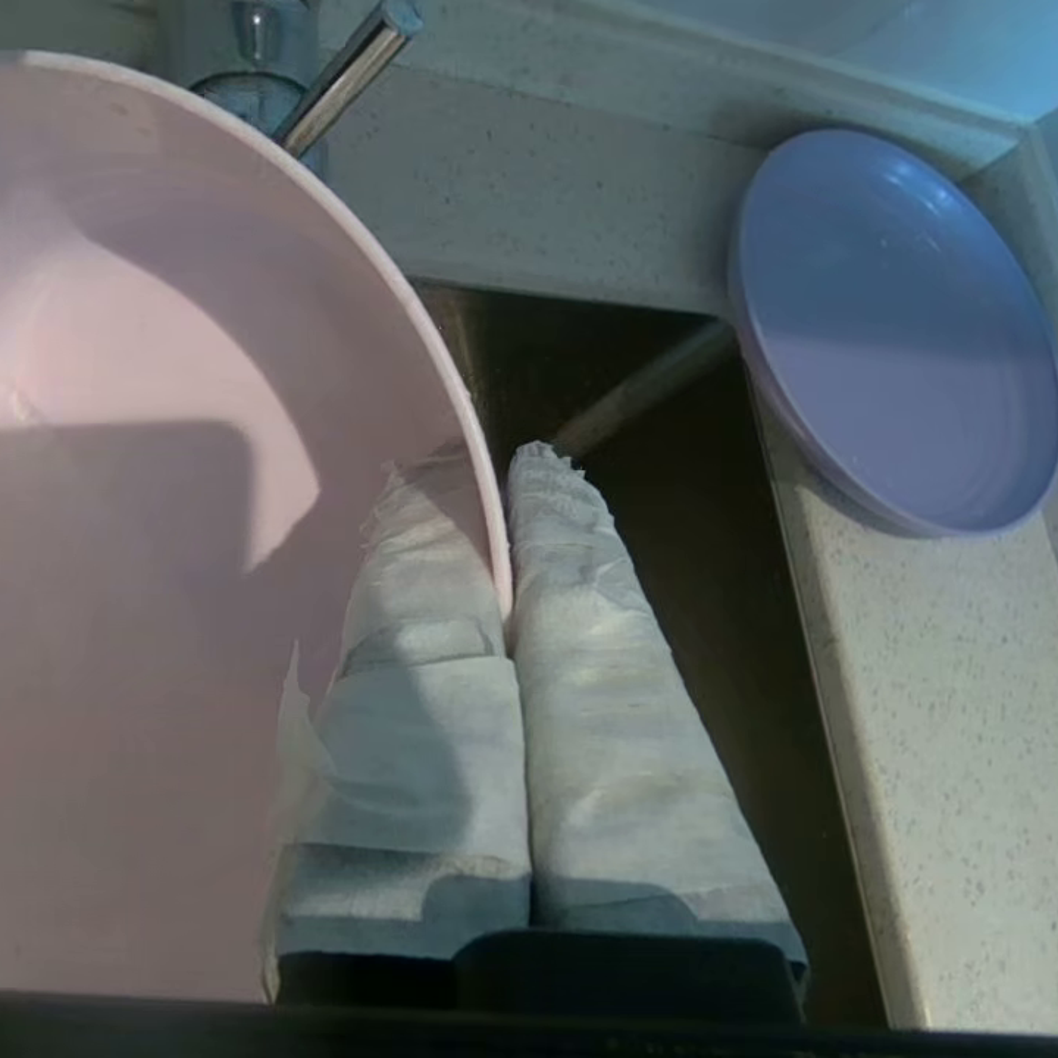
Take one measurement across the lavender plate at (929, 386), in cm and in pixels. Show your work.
Actual span ≈ 20.6 cm
Endpoints: (769, 154), (1023, 523)
Span in the image = √((1023 − 769)² + (523 − 154)²) = 448 px
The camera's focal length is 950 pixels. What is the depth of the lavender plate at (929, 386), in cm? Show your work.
Distance from the camera = focal length × actual span ÷ span in the image = 950 × 20.6 ÷ 448 = 43.7 cm
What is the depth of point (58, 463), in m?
0.158
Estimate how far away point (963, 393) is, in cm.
47.3
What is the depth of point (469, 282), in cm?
39.5
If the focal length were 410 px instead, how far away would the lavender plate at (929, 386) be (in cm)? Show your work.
Distance from the camera = focal length × actual span ÷ span in the image = 410 × 20.6 ÷ 448 = 18.9 cm
